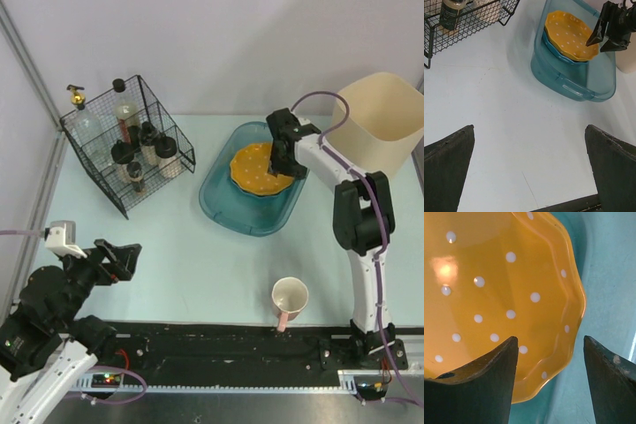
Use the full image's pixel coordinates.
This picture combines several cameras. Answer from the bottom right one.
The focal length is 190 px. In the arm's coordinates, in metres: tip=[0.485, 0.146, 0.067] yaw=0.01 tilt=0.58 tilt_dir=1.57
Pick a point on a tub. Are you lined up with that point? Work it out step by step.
Tub: at (623, 278)
Spot straight below the gripper: (550, 334)
Error right in the picture: about 0.071 m
Error up in the picture: about 0.043 m
Picture right, in the arm's axes = (cos(yaw), sin(yaw)) = (cos(0.01), sin(0.01)) = (1.000, 0.010)
Picture up, in the arm's axes = (-sin(yaw), cos(yaw)) = (-0.010, 1.000)
Move = error right * picture right + error up * picture up = 0.071 * (1.000, 0.010) + 0.043 * (-0.010, 1.000) = (0.071, 0.044) m
Goal = tip + move = (0.485, 0.146) + (0.071, 0.044) = (0.556, 0.190) m
Distance to move = sqrt(0.071^2 + 0.044^2) = 0.084 m
Lined up (within 0.02 m)? 0.084 >= 0.02, so no
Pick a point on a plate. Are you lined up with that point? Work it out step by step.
Plate: at (472, 278)
Spot straight below the gripper: (550, 334)
Error right in the picture: about -0.063 m
Error up in the picture: about 0.047 m
Picture right, in the arm's axes = (cos(yaw), sin(yaw)) = (cos(0.01), sin(0.01)) = (1.000, 0.010)
Picture up, in the arm's axes = (-sin(yaw), cos(yaw)) = (-0.010, 1.000)
Move = error right * picture right + error up * picture up = -0.063 * (1.000, 0.010) + 0.047 * (-0.010, 1.000) = (-0.063, 0.046) m
Goal = tip + move = (0.485, 0.146) + (-0.063, 0.046) = (0.422, 0.192) m
Distance to move = sqrt((-0.063)^2 + 0.046^2) = 0.078 m
Lined up (within 0.02 m)? 0.078 >= 0.02, so no
